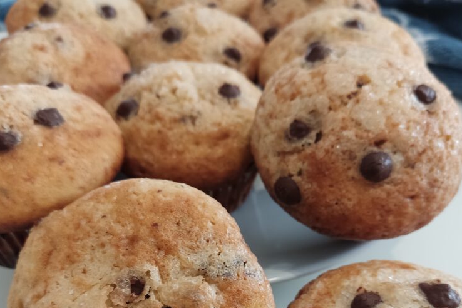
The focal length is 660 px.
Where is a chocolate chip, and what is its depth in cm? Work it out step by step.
Position in the image: (441, 295)
Endpoints: (419, 285), (459, 305)
Apparent span = √((459 - 419)² + (305 - 285)²) = 45 px
True span ≈ 1.2 cm
Distance from the camera = focal length · true span / apparent span = 660 · 1.2 / 45 = 17.6 cm
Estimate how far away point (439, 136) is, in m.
0.20
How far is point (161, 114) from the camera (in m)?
0.23
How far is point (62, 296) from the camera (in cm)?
17.6
